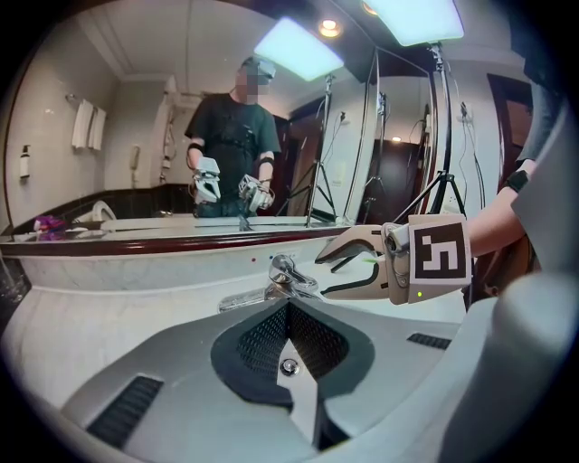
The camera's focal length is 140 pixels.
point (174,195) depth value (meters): 1.458
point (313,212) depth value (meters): 1.160
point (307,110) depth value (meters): 1.298
